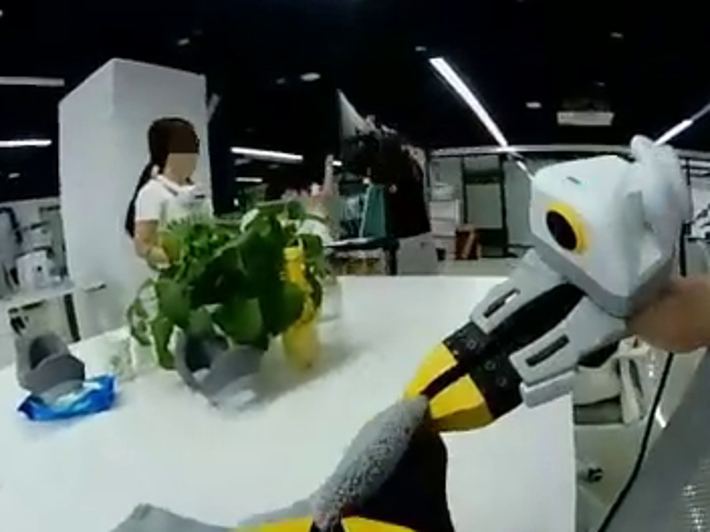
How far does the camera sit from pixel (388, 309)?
118.4 centimeters
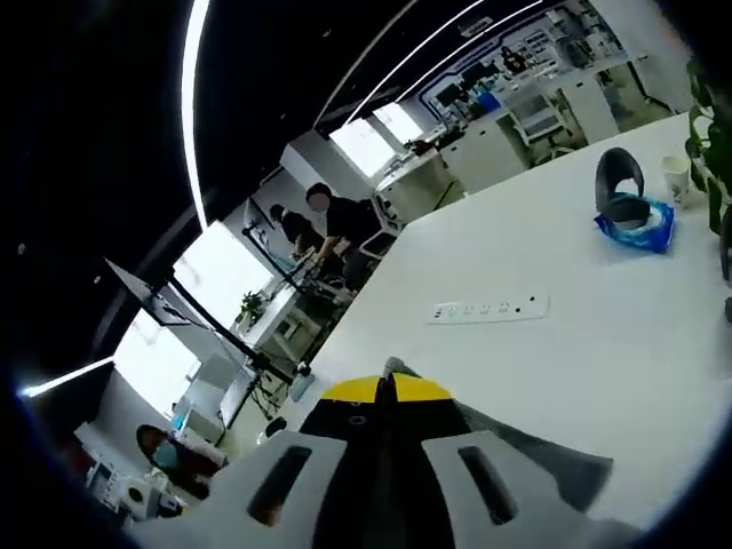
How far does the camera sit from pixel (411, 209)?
338.0 centimeters
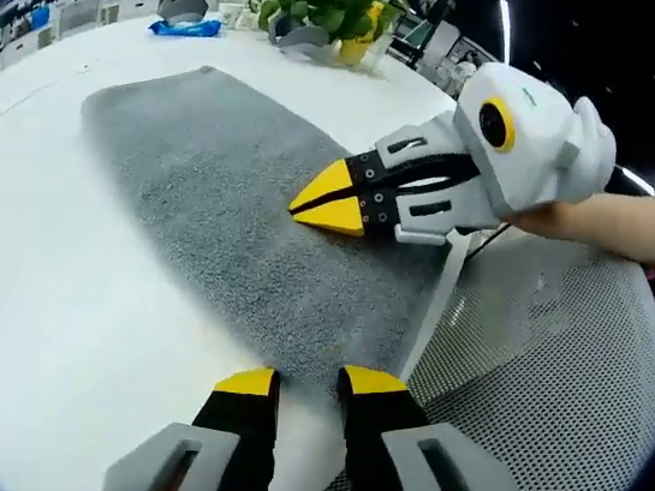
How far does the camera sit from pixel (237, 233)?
15.0 centimeters
